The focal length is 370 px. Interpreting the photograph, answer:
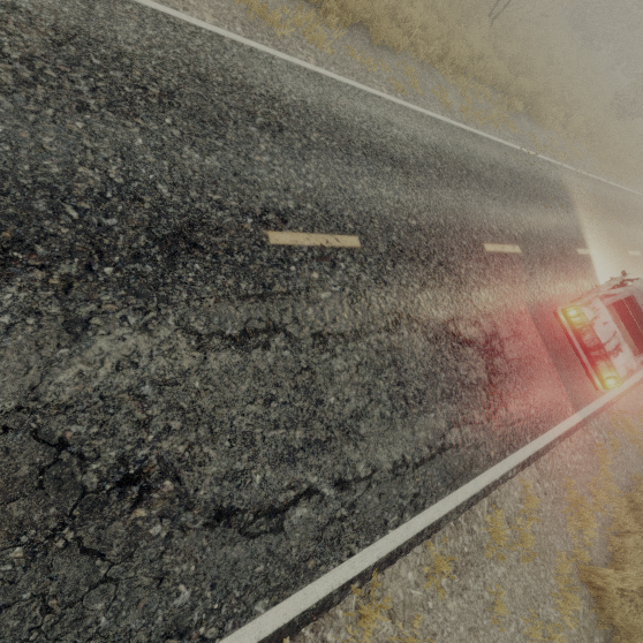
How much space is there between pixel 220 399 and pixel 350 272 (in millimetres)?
2525

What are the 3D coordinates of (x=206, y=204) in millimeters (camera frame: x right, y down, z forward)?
(-1279, -1292, 4073)

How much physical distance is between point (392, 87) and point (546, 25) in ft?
71.0

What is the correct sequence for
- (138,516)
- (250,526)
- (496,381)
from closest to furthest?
(138,516)
(250,526)
(496,381)

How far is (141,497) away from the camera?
2.73 metres

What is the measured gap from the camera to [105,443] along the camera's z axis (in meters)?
2.71

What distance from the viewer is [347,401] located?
4202 mm

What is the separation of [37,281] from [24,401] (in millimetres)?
957

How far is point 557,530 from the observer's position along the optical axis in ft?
19.4

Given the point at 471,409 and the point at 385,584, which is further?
the point at 471,409

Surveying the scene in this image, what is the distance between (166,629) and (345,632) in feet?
5.76

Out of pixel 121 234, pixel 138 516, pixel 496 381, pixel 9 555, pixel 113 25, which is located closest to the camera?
pixel 9 555

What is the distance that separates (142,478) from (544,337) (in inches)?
302

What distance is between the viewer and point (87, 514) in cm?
250

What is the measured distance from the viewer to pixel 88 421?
8.85 ft

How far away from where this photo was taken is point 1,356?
2.53 metres

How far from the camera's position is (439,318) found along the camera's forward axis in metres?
5.78

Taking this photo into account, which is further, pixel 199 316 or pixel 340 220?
pixel 340 220

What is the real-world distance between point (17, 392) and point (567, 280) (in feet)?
35.5

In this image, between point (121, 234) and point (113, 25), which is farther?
point (113, 25)

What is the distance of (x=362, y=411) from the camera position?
4.28m

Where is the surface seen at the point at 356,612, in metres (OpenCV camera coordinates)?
(0.34, 2.85, 3.53)

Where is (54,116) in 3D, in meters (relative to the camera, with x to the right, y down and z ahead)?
(-2.55, -1.95, 3.46)
